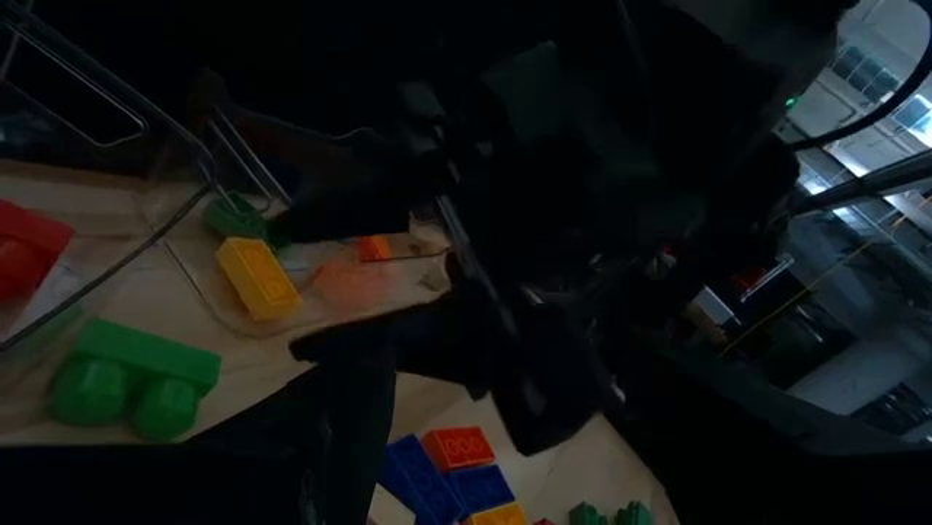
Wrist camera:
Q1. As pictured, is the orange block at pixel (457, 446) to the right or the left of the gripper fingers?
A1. Left.

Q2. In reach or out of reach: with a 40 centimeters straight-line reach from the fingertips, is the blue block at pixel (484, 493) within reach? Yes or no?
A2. Yes.

